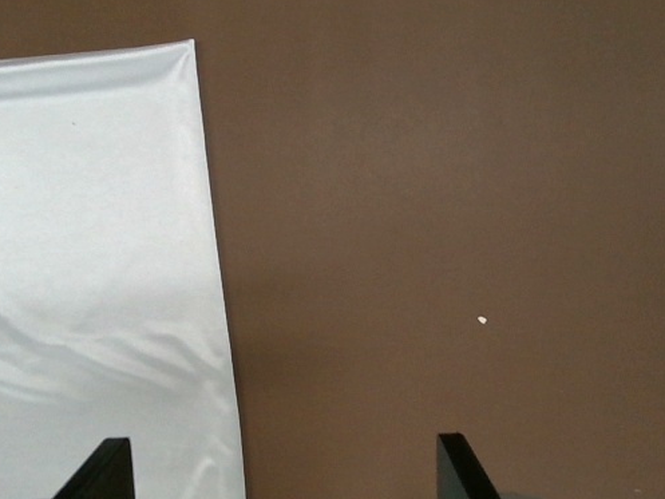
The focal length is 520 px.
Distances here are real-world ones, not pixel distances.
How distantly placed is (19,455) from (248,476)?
280 mm

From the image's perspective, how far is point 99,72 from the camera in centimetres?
58.0

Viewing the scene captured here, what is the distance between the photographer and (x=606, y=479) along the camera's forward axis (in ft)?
2.107

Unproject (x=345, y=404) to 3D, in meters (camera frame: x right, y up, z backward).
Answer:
(0.016, -0.188, -0.624)

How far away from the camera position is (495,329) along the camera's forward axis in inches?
24.52

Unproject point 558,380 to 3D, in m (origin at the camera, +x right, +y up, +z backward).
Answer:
(0.274, -0.159, -0.630)

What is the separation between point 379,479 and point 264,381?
18.7 cm

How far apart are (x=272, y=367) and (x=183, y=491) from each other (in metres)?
0.191

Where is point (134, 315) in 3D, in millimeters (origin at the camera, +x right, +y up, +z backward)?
(-234, -78, -605)

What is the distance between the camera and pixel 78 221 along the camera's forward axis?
595mm

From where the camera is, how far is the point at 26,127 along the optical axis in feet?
1.913

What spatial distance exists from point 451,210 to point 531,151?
115 millimetres

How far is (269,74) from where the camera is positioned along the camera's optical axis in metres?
0.591

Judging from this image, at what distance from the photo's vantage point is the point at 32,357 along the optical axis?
60.5cm

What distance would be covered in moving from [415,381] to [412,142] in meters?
0.284

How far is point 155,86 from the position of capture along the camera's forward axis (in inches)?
23.01

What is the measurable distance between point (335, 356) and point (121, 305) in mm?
261

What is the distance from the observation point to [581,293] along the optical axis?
62.3cm
